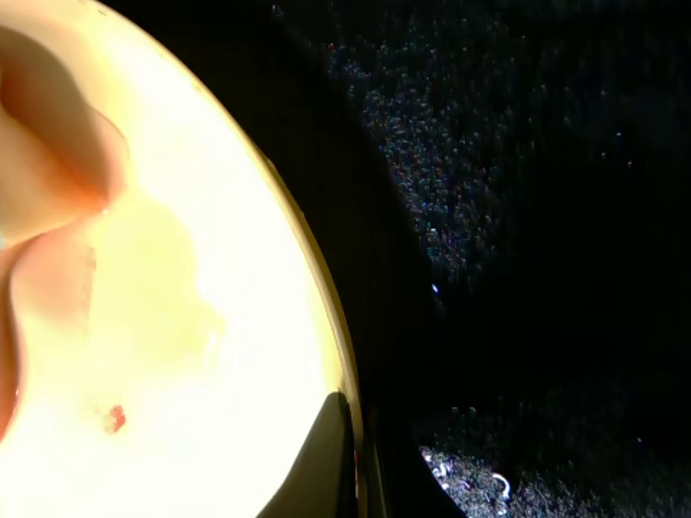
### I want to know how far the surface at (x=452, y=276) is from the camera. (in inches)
Estimated at 3.6 in.

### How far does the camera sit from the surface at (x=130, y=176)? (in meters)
0.110 m or so.

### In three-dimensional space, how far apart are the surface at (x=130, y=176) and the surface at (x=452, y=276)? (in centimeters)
That's roughly 7.8 cm.

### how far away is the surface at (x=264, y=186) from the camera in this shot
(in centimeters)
The camera is 9.7 cm from the surface at (x=264, y=186).

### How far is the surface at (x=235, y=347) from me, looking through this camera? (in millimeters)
Approximately 108 mm.

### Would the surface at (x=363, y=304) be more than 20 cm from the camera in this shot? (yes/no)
no

